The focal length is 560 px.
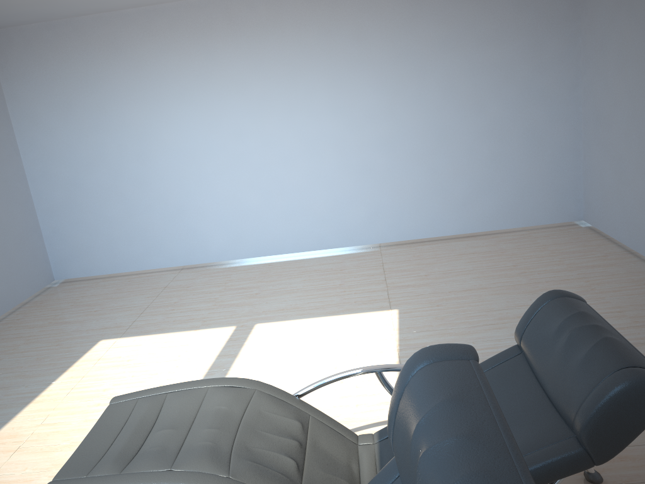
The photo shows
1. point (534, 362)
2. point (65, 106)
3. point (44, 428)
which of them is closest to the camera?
point (534, 362)

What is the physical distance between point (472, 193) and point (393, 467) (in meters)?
5.30

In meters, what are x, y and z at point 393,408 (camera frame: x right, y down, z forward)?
(0.16, 0.38, 1.29)

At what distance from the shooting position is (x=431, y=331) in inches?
166

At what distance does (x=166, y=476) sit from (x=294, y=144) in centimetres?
481

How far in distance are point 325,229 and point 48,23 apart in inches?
148

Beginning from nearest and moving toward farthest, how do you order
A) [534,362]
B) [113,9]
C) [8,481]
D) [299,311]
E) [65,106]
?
[534,362]
[8,481]
[299,311]
[113,9]
[65,106]

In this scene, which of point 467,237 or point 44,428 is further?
point 467,237

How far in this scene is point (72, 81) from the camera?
20.3ft

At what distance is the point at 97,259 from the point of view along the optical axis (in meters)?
6.75

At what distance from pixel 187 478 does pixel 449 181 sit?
5.06 meters

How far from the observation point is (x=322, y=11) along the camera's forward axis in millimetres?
5865

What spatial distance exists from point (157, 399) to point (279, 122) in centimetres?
434

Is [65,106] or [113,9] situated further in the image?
[65,106]

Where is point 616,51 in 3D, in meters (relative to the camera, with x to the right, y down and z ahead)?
(2.68, -1.73, 5.08)

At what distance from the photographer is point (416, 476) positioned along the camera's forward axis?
3.26 ft

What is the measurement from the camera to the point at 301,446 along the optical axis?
220cm

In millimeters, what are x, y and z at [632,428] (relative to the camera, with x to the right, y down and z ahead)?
(900, 542, 1620)

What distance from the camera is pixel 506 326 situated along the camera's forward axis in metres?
4.12

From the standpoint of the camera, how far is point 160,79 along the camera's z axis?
6134 millimetres

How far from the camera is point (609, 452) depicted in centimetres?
165

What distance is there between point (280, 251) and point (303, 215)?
520mm
